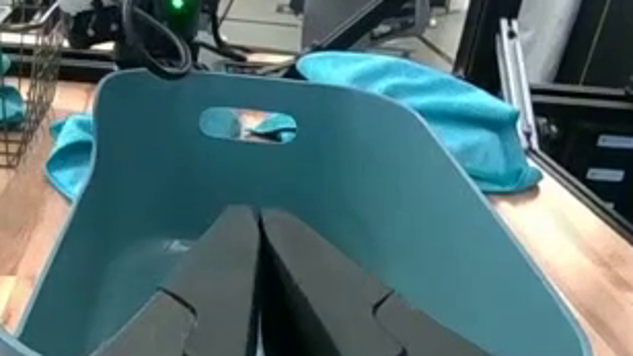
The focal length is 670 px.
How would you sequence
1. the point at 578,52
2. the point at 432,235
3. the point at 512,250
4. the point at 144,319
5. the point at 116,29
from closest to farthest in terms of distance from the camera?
the point at 144,319 → the point at 512,250 → the point at 432,235 → the point at 116,29 → the point at 578,52

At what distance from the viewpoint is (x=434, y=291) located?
0.341 m

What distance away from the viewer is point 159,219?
1.434 feet

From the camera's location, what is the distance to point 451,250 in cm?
32.9

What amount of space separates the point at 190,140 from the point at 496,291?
0.718ft

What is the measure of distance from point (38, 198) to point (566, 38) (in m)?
3.562

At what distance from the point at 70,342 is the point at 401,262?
0.593ft

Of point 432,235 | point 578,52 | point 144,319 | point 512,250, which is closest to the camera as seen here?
point 144,319

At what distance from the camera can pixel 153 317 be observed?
0.068 m

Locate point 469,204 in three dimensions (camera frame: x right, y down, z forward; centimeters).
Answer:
(6.7, 1.1, 31.6)

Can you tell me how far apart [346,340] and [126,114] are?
0.352 meters

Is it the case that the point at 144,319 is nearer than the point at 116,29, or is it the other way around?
the point at 144,319

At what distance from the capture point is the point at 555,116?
2.789 ft

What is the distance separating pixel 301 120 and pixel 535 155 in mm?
369

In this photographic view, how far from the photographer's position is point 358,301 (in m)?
0.076

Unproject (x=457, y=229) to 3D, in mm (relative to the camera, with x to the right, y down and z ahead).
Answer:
(63, 23, 324)

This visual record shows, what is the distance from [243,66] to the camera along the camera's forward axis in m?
0.783

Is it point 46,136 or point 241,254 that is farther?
point 46,136

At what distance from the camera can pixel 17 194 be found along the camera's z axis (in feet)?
1.577

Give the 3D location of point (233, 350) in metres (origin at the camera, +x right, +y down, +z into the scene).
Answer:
(-0.008, 0.016, 0.063)

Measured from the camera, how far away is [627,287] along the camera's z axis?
0.511m

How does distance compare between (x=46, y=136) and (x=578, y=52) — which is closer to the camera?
(x=46, y=136)

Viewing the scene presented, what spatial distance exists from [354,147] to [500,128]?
0.265 metres
